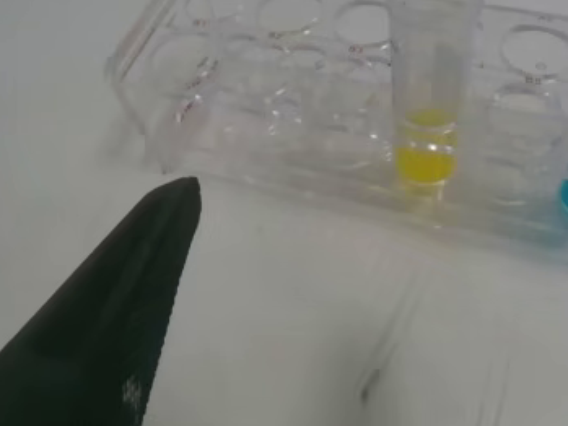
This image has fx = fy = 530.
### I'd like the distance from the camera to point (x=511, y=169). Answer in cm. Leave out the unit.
22.6

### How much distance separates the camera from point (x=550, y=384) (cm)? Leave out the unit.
20.7

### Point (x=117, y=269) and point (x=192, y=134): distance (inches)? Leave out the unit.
8.6

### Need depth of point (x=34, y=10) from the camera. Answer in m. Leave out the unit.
0.383

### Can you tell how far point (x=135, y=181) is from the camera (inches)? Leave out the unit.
11.7

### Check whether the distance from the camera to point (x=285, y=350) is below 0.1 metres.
no

